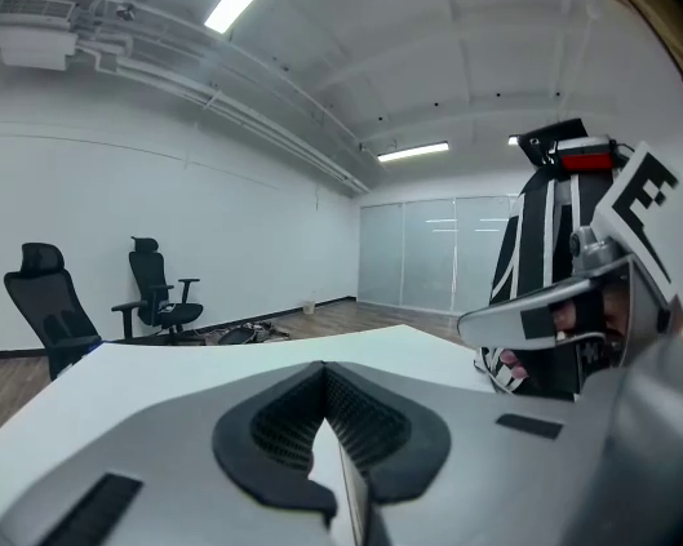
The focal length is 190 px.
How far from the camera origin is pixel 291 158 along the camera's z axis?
301.0 centimetres

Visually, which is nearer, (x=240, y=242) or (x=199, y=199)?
(x=199, y=199)

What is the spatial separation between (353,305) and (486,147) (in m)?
4.400

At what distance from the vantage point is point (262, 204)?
8.628 ft

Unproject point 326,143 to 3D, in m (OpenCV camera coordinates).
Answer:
(-0.261, -2.510, 3.371)

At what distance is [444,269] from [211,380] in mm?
4180

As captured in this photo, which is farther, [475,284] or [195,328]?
[475,284]

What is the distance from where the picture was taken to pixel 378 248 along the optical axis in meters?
4.473

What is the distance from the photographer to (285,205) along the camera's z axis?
301.5 cm

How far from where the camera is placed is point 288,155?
2951 millimetres

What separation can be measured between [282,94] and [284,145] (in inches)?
27.67

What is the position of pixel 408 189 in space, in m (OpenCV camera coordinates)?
(1.499, -1.840, 4.039)

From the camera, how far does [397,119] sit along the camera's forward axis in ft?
9.684

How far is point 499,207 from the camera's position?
123.95 inches

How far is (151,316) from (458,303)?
463.3 cm

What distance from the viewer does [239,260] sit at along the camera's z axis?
2403mm

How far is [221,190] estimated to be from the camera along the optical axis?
2078 mm

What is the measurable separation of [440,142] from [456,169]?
1.259 m

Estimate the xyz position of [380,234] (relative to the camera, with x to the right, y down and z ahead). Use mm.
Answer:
(898, -891, 4439)

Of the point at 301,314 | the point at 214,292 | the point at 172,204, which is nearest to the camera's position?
the point at 172,204

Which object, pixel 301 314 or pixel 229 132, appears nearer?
pixel 229 132

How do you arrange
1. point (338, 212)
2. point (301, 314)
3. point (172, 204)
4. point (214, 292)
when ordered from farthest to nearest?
point (338, 212), point (301, 314), point (214, 292), point (172, 204)

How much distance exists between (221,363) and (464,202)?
14.589 ft
